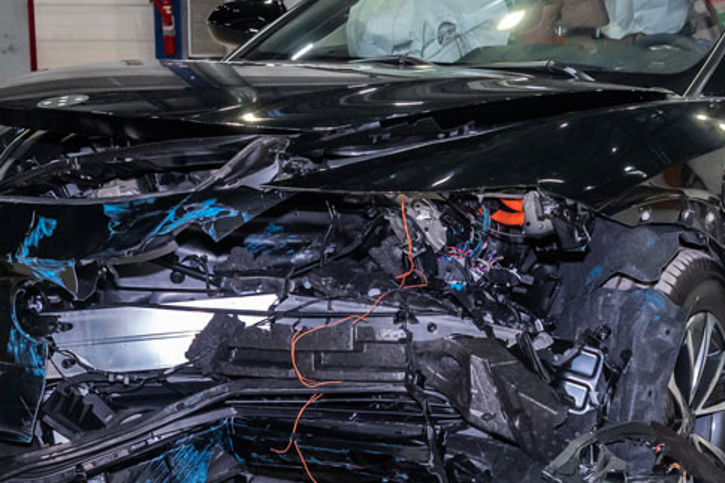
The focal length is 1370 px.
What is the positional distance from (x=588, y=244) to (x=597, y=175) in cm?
15

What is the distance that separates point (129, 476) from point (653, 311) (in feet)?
3.83

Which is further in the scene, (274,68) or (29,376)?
(274,68)

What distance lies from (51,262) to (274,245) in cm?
50

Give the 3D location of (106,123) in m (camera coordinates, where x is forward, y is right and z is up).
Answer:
(3.02, -0.55, 0.25)

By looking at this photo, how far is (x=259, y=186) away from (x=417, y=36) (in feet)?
4.61

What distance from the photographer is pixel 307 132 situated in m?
2.78

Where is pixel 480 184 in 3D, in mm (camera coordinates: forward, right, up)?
(2618, 226, 108)

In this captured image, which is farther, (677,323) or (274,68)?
(274,68)

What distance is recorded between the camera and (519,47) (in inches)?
147

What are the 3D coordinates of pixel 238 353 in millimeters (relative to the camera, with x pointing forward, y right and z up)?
(2954, -263, -240)

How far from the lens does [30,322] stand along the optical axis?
3.00 metres

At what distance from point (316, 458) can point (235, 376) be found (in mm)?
244

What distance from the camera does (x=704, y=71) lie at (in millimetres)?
3305

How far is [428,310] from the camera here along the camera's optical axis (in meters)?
2.88

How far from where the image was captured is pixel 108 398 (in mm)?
3054

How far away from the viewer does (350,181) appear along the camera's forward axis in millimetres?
2642

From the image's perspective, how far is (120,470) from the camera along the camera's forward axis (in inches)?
116

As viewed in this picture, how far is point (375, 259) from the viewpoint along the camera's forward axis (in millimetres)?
2988

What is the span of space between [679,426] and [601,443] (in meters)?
0.34
